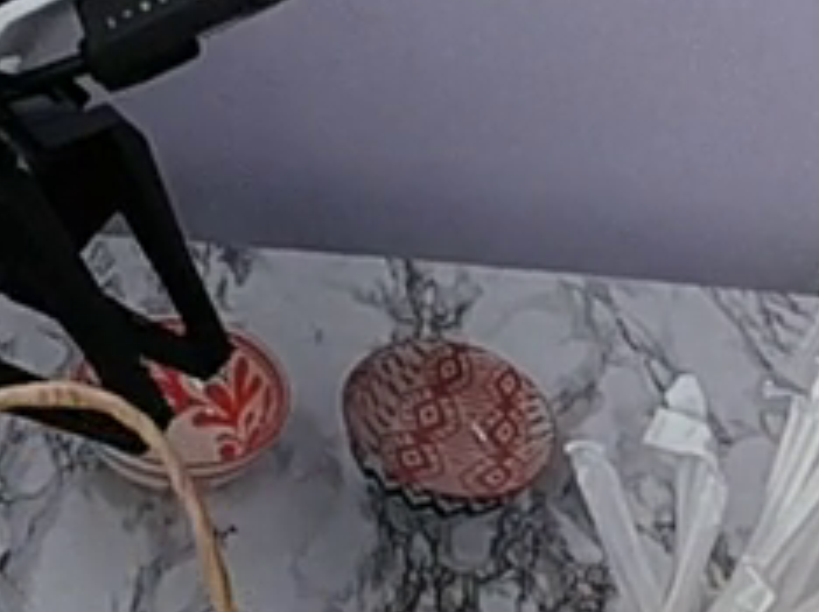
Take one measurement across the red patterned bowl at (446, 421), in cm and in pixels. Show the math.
Physical size ≈ 11.3 cm
Edge pixels: (348, 426), (551, 426)
Apparent size = 551 − 348 = 203 px
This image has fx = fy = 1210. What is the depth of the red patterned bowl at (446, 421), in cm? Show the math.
Depth = focal length × physical size / apparent size = 1210 × 11.3 / 203 = 67.4 cm
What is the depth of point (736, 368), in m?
0.812
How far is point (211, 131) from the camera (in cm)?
82.0
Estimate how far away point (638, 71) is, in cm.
81.6
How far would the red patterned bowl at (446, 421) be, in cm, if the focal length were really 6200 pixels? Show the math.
Depth = focal length × physical size / apparent size = 6200 × 11.3 / 203 = 345.1 cm
